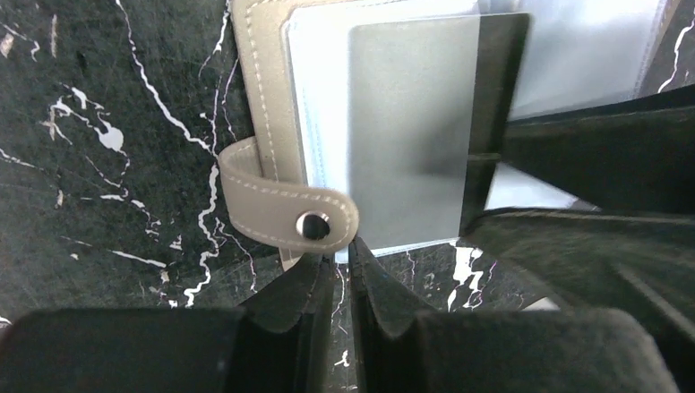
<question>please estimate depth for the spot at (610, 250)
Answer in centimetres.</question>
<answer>9 centimetres</answer>
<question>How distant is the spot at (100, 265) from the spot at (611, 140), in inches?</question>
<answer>7 inches</answer>
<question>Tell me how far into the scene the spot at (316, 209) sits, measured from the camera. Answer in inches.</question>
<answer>4 inches</answer>
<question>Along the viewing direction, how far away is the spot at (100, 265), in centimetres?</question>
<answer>12 centimetres</answer>
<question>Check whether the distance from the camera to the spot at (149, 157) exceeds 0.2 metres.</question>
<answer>No</answer>
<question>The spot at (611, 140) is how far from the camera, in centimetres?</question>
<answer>12 centimetres</answer>
